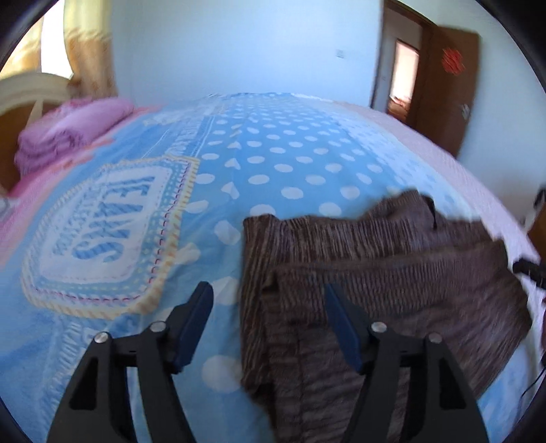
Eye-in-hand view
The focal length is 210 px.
point (272, 57) compared to point (391, 76), nearer	point (272, 57)
point (144, 112) compared to point (347, 369), nearer	point (347, 369)
point (221, 158) compared to point (404, 192), nearer	point (404, 192)
3D distance between point (272, 57) and point (391, 76)	2956 mm
